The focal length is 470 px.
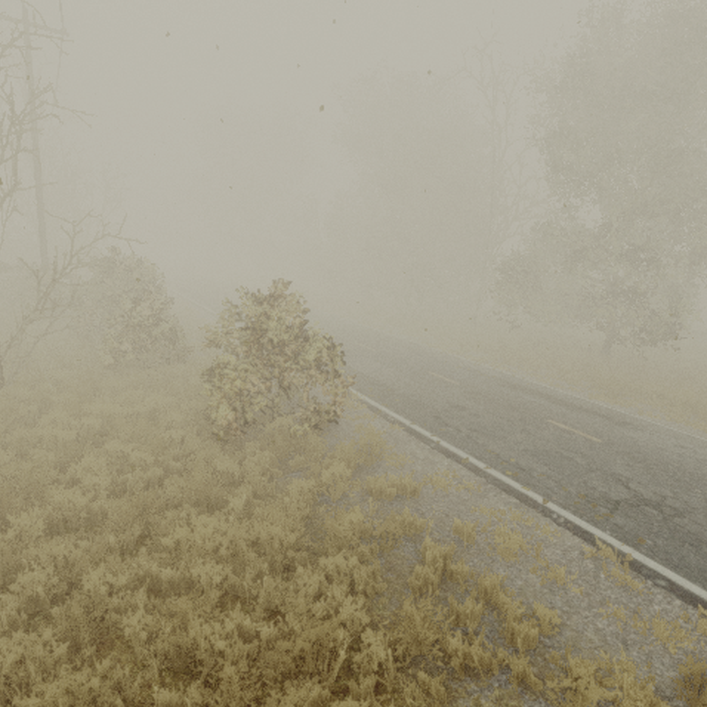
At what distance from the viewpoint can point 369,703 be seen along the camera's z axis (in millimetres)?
4584

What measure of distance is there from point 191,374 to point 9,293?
44.9ft

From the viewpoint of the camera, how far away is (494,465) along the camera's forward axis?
9.50 metres

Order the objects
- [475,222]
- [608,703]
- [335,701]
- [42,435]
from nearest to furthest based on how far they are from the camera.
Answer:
[335,701] < [608,703] < [42,435] < [475,222]

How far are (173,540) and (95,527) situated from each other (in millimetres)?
1836

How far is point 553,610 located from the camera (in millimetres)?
5788

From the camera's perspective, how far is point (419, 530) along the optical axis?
7.20 meters

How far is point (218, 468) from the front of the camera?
8.47 m

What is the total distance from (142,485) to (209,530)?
2310mm

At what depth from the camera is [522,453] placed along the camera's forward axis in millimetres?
10094

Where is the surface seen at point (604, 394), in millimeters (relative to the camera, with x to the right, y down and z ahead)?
(8918, 1447, 16493)

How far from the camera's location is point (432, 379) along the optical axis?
50.9ft

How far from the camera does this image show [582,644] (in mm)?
5282

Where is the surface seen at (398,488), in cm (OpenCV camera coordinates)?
(81, 241, 836)

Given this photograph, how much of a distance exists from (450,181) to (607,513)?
30.5 m

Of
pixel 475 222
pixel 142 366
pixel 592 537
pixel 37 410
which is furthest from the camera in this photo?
pixel 475 222

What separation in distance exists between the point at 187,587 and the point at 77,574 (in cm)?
127

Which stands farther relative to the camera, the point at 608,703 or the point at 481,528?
the point at 481,528

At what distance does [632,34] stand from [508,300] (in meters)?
12.0

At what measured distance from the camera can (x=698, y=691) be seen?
15.6 feet

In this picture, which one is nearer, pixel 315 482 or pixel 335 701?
pixel 335 701

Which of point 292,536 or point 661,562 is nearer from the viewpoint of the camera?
point 292,536

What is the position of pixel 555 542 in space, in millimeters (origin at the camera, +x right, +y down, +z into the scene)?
(3160, 2945, 7241)
